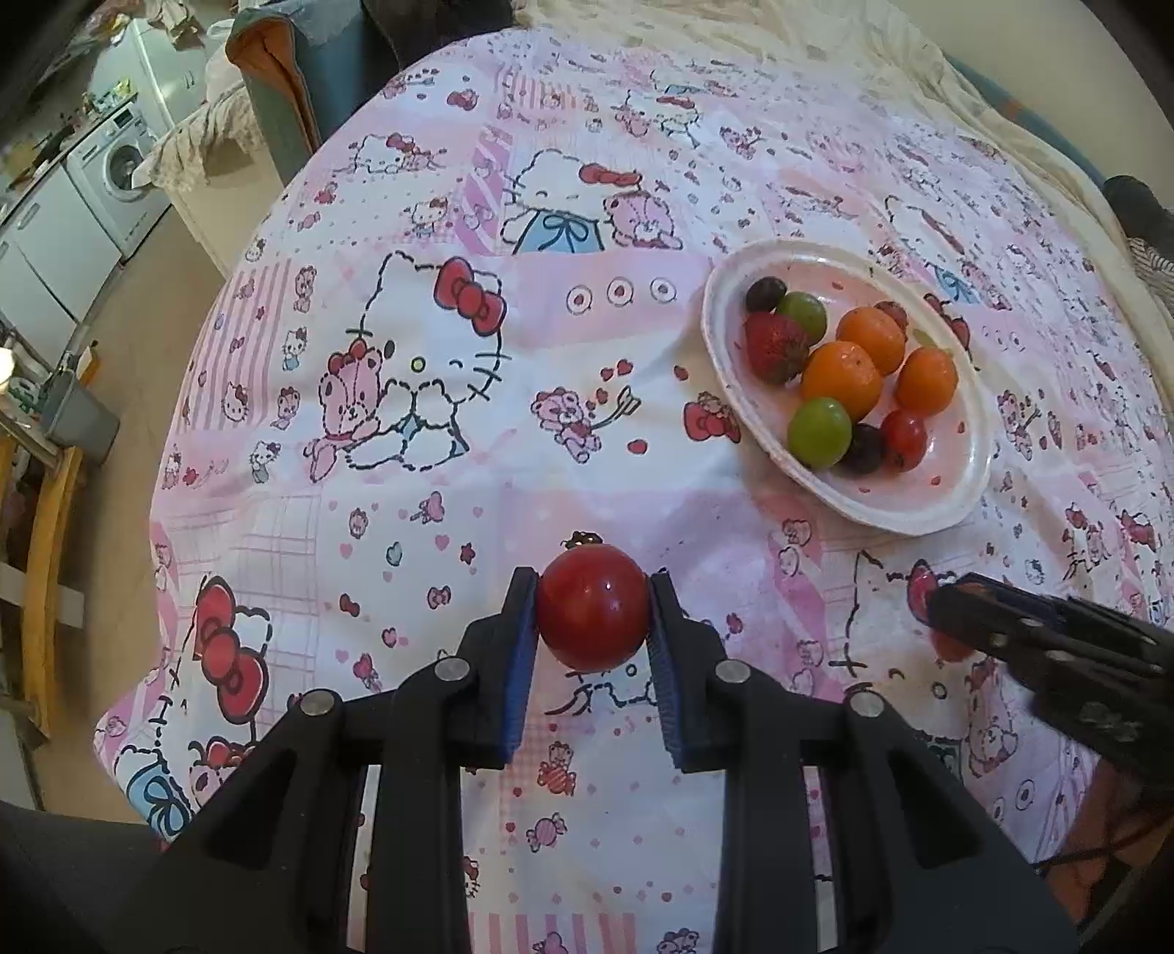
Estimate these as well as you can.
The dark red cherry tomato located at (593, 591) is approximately 27 millimetres in width.
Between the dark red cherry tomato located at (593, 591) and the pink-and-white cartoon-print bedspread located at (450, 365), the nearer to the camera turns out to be the dark red cherry tomato.
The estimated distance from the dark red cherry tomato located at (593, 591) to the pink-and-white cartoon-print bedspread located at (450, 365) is 148 millimetres.
